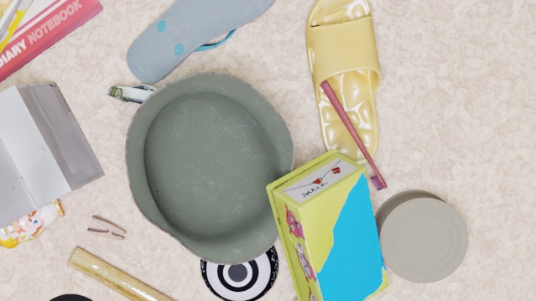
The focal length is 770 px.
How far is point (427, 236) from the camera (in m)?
1.087
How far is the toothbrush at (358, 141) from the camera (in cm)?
110.0
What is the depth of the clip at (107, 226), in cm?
118.7
